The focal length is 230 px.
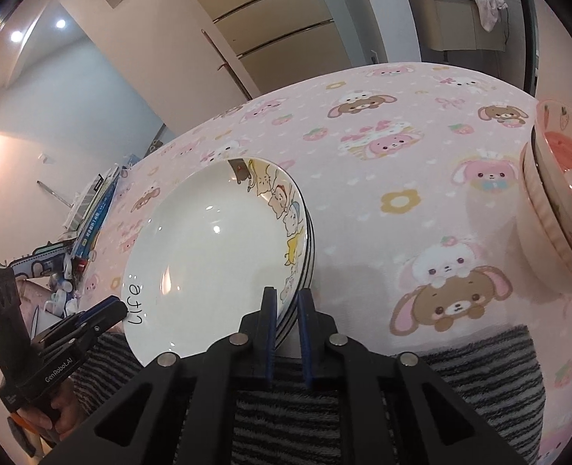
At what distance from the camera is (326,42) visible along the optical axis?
86.2 centimetres

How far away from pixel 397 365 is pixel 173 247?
0.236m

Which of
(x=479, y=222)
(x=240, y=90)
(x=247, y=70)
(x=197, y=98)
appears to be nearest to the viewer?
(x=479, y=222)

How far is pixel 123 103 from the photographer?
7.793 feet

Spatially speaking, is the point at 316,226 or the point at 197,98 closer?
the point at 316,226

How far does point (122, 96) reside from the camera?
2.323 m

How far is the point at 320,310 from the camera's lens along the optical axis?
164 millimetres

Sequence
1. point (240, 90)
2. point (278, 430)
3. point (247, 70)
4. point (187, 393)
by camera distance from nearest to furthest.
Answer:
1. point (187, 393)
2. point (278, 430)
3. point (247, 70)
4. point (240, 90)

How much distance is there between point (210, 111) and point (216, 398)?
194.7cm

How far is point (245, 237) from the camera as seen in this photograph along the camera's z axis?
0.660 feet

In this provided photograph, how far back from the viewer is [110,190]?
498 mm

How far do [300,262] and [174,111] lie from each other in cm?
197.9

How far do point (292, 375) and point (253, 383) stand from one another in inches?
2.63

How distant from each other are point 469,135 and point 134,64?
6.645 ft

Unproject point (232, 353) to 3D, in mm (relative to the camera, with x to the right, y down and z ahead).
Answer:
(-18, 41, 71)

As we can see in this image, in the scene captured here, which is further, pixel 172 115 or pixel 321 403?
pixel 172 115

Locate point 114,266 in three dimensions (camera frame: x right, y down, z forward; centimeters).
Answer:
(-30.7, 6.1, 33.0)

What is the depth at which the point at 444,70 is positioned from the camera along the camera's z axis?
0.254 metres

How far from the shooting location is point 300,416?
9.5cm

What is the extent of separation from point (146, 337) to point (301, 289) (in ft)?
0.519

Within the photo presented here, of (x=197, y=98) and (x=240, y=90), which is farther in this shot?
(x=197, y=98)

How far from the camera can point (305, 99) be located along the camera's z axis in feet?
1.107

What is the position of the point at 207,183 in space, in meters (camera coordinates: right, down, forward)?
(-0.082, -0.052, 0.231)
